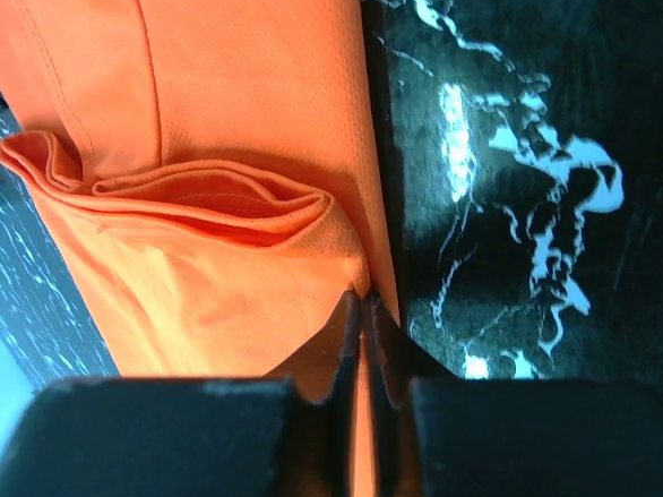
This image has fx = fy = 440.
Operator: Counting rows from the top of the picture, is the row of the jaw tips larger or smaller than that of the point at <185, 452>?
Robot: Smaller.
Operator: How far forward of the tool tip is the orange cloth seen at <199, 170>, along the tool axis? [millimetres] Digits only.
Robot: 46
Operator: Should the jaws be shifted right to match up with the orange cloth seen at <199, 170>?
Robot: No.
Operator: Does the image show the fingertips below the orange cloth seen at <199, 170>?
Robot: Yes.
